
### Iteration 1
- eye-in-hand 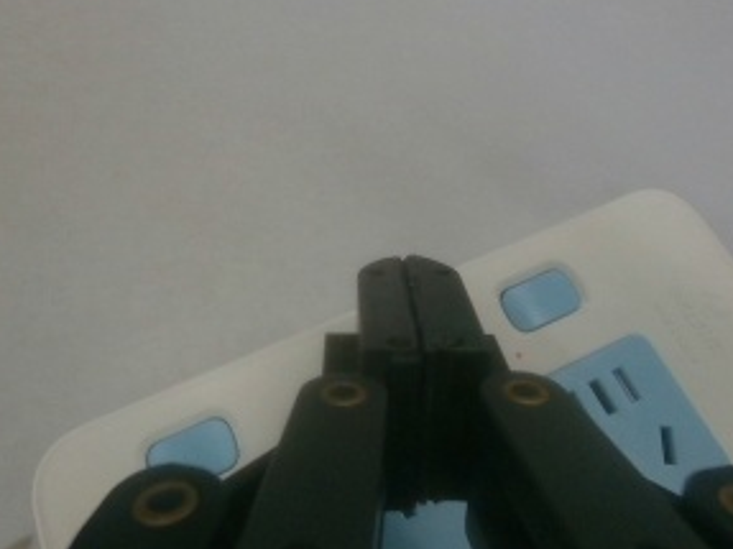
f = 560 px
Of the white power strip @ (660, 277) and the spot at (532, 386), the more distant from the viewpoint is the white power strip @ (660, 277).
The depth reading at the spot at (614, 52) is 8 inches.
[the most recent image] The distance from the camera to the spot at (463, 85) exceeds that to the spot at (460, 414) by 4 inches.
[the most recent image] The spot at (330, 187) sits 7 inches from the camera.

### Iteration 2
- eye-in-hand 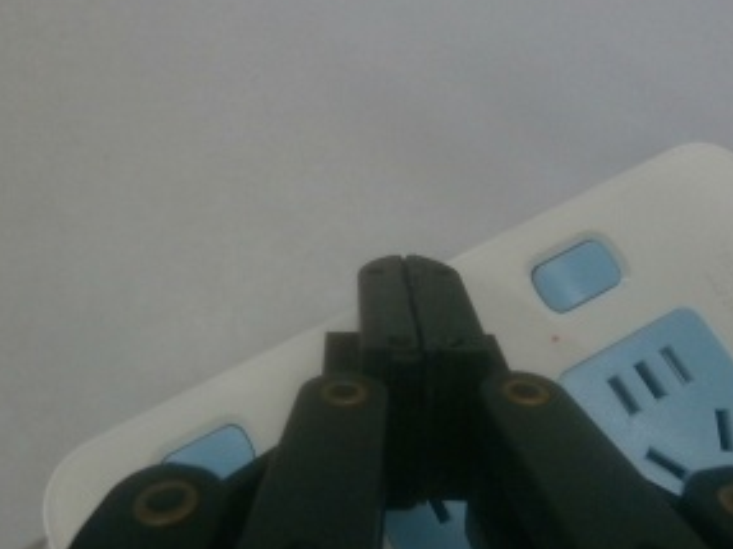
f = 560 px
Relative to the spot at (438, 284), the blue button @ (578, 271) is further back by 1 inch.
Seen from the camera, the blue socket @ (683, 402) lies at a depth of 4 inches.
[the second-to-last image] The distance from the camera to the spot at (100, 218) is 6 inches.
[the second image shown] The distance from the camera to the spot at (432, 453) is 3 inches.
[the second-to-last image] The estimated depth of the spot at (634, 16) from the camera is 8 inches.
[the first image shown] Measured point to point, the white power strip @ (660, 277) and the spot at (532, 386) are 3 inches apart.
